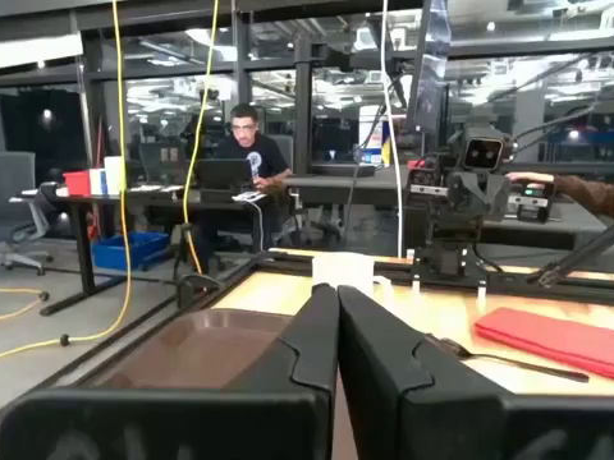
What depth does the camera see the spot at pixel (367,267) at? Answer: ~0.60 m
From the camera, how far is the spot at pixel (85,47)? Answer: ~3.83 m
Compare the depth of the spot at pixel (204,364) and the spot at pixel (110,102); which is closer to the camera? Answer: the spot at pixel (204,364)
